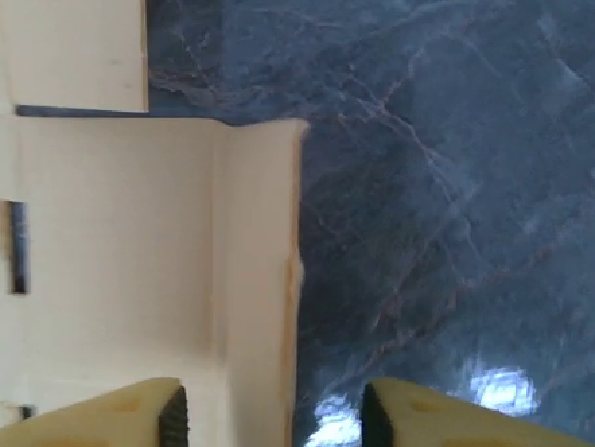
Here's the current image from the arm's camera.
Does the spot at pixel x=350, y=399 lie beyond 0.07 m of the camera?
Yes

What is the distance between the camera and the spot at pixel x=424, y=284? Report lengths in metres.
Roughly 0.107 m

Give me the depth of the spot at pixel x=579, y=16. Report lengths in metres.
Roughly 0.094 m

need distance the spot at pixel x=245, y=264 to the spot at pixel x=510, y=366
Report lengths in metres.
Roughly 0.058 m

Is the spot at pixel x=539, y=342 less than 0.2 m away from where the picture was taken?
Yes

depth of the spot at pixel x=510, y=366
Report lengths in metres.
Roughly 0.109 m

